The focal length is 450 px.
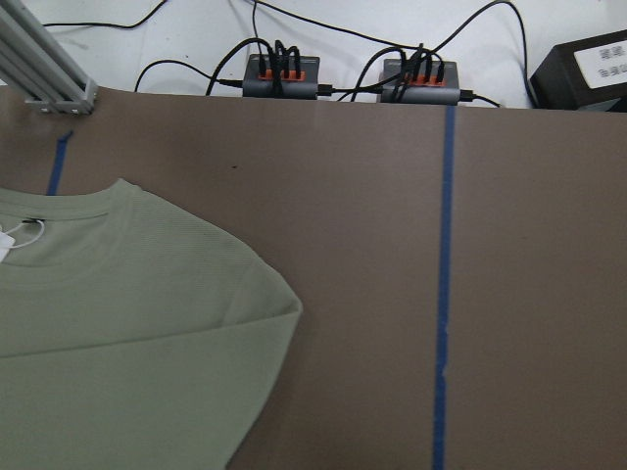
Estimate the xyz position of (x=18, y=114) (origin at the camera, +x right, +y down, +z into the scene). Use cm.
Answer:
(-31.9, -12.9, 48.6)

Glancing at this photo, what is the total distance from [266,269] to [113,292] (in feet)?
0.491

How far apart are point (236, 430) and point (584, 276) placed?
13.73 inches

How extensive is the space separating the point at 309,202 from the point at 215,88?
247mm

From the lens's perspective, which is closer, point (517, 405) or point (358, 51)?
point (517, 405)

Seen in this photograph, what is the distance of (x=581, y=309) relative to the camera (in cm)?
41.5

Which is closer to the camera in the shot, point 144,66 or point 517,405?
point 517,405

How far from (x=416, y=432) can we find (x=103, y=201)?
1.222 feet

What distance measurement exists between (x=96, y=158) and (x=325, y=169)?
0.783ft

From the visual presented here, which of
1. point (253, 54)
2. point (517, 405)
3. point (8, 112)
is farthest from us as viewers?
point (253, 54)

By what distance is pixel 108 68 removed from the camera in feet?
2.022

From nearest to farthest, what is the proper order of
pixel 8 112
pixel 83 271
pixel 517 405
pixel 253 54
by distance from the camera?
pixel 517 405 < pixel 83 271 < pixel 8 112 < pixel 253 54

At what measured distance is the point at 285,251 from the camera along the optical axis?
1.442 ft

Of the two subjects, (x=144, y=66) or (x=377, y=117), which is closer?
(x=377, y=117)

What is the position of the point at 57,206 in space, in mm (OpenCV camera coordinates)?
(-261, -28, 459)

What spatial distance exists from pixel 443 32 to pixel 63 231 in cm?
52.5

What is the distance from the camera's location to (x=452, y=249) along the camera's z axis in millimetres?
434

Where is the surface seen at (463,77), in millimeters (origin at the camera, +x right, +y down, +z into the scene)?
(194, -202, 588)

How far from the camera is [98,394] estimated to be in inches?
16.26

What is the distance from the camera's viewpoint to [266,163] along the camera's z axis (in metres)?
0.462

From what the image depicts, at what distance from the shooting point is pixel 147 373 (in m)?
0.416

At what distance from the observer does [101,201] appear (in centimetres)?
45.9

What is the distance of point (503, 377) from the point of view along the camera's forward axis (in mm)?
404
